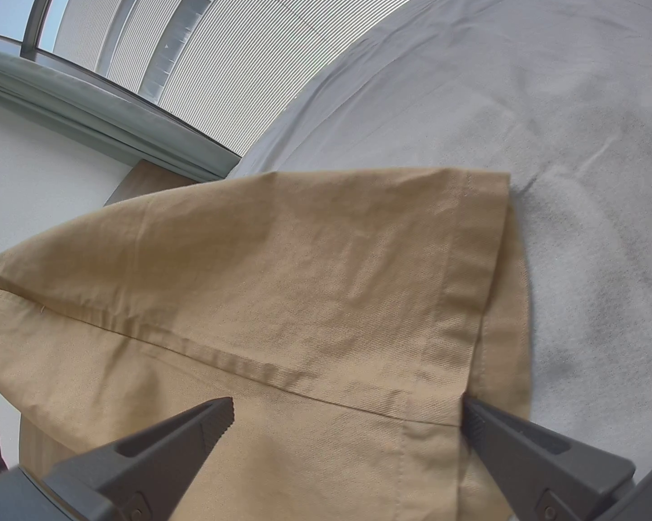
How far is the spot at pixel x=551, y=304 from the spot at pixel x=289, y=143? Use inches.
19.1 in
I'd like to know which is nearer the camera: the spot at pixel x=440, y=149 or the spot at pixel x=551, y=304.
the spot at pixel x=551, y=304
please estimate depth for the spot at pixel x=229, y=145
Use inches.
44.4 in
